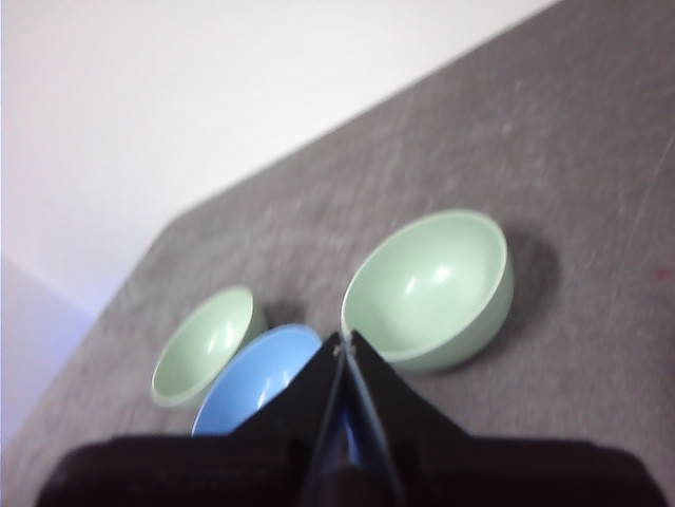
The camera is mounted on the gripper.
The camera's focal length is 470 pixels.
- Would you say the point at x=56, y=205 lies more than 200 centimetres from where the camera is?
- nope
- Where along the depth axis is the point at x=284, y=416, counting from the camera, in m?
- 0.085 metres
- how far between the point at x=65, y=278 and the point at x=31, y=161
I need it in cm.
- 38.7 centimetres
